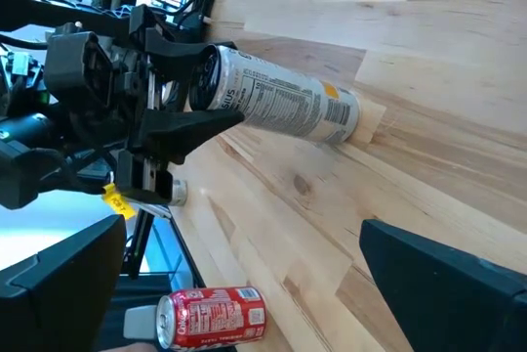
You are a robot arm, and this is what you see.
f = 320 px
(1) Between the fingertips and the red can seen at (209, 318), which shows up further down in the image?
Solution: the red can seen at (209, 318)
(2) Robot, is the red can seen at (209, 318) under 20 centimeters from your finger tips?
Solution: no
